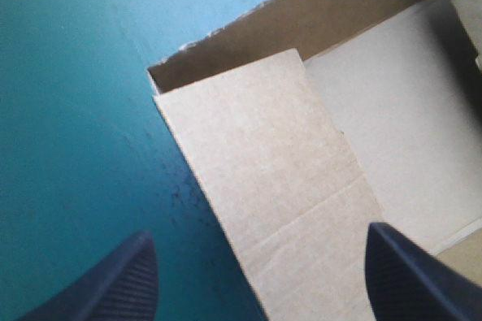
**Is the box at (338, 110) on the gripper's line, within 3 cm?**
No.

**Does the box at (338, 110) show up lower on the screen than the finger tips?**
No.

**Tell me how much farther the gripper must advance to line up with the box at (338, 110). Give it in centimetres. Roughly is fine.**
~20 cm.

